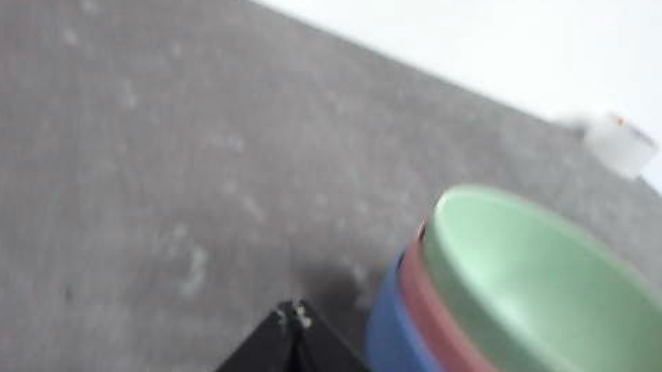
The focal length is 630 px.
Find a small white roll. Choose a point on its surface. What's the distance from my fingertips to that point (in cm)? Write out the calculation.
Where the fingertips would meet: pixel (293, 322), depth: about 13.3 cm
Small white roll: pixel (618, 142), depth: about 105.2 cm
Ahead = object depth - fingertip depth = 105.2 - 13.3 = 91.9 cm
Right of the fingertips: about 53.7 cm
Down from the fingertips: about -11.3 cm
Straight-line distance = sqrt(ahead^2 + right^2 + down^2) = sqrt(91.9^2 + 53.7^2 + (-11.3)^2) = 107.0 cm
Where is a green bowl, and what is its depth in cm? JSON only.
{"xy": [560, 312], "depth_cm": 36.6}
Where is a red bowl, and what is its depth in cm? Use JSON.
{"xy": [456, 349], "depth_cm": 25.1}
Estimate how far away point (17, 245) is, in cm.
31.2
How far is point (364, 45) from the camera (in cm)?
90.9
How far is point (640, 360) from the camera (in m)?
0.33
